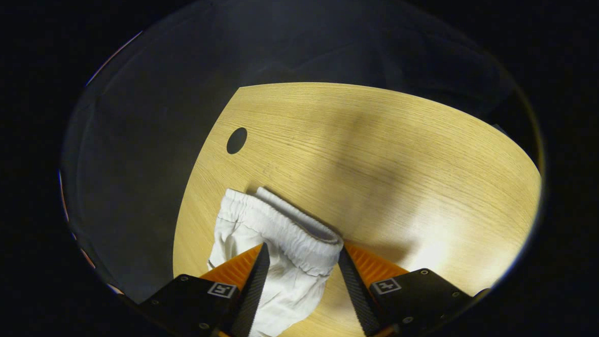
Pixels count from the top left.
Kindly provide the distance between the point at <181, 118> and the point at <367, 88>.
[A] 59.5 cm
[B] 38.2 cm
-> B
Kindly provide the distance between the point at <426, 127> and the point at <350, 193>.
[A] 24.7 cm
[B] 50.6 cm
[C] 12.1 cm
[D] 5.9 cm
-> C
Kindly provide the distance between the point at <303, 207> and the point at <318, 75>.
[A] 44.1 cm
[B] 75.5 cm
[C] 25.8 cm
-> A
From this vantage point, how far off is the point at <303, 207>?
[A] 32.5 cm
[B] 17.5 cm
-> B
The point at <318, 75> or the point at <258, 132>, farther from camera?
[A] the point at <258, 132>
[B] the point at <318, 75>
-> B
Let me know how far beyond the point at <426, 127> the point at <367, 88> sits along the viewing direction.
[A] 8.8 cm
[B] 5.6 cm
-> B
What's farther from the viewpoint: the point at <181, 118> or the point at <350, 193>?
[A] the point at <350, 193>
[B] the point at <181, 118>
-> B
